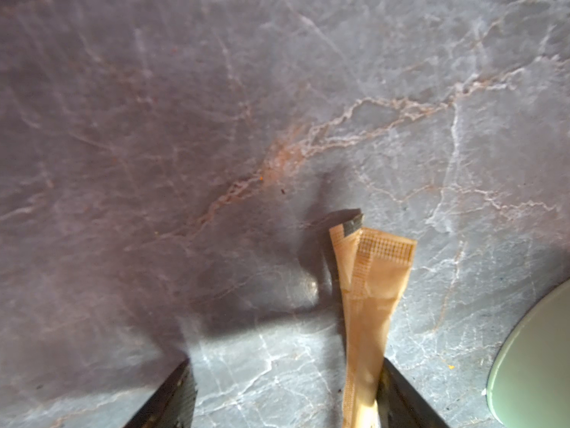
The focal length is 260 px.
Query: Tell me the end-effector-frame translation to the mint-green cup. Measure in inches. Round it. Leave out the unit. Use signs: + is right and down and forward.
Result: (5, 1, 0)
